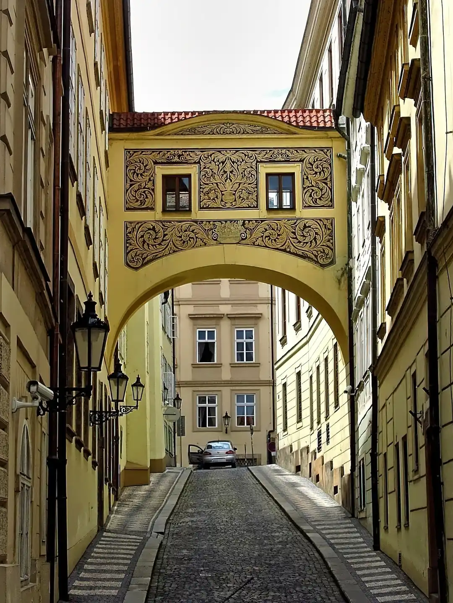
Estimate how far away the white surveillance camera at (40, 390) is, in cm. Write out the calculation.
Opposite edges: (26, 383), (53, 399)
Actual size ~ 28.5 cm
Size in pixels = sqrt((53 - 26)**2 + (399 - 383)**2) = 31 px
Focal length ~ 1280 px
Distance = focal length * actual size / size in pixels = 1280 * 28.5 / 31 = 1176.8 cm
